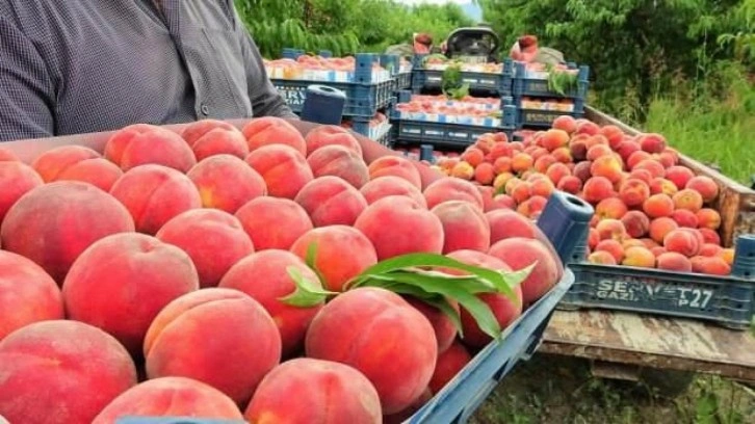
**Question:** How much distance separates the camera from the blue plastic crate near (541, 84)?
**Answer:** 13.8 ft.

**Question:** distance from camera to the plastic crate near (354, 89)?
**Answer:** 11.6 ft.

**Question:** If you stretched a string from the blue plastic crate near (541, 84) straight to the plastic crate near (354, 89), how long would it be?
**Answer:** 3.2 ft.

